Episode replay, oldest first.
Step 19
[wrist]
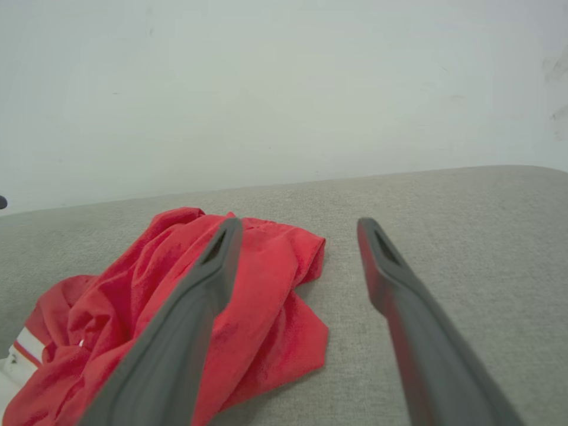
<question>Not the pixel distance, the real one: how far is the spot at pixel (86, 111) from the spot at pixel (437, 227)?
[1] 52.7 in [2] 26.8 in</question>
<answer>2</answer>
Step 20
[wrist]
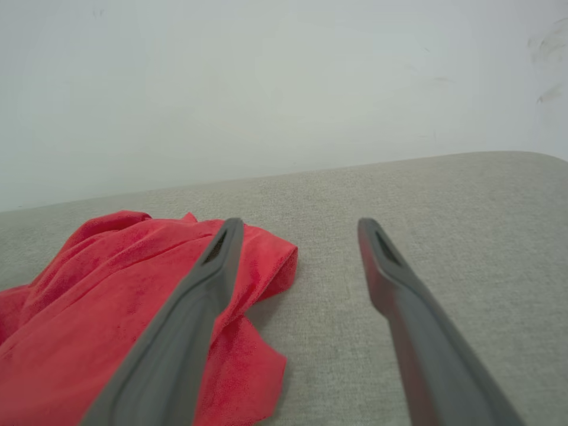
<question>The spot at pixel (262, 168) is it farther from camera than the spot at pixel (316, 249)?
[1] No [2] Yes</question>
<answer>2</answer>
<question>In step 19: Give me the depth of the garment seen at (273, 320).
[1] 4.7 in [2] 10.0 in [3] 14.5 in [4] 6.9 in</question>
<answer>4</answer>
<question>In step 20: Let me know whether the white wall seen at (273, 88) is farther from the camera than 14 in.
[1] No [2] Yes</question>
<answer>2</answer>
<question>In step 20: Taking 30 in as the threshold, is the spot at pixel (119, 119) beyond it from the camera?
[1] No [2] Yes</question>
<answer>1</answer>
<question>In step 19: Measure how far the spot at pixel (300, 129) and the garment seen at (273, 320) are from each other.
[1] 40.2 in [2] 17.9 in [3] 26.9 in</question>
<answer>2</answer>
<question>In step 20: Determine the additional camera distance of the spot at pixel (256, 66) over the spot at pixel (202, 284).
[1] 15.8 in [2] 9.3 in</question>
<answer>1</answer>
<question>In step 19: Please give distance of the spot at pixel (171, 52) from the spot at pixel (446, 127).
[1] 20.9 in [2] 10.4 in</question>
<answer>1</answer>
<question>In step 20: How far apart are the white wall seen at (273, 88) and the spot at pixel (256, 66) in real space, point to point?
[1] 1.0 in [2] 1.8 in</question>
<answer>2</answer>
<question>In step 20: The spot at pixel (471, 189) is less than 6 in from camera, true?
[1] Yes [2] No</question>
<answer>2</answer>
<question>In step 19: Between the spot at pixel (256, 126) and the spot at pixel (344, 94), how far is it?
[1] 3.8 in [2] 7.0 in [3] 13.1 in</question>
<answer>2</answer>
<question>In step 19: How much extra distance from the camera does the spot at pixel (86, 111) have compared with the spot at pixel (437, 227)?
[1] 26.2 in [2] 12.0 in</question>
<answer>2</answer>
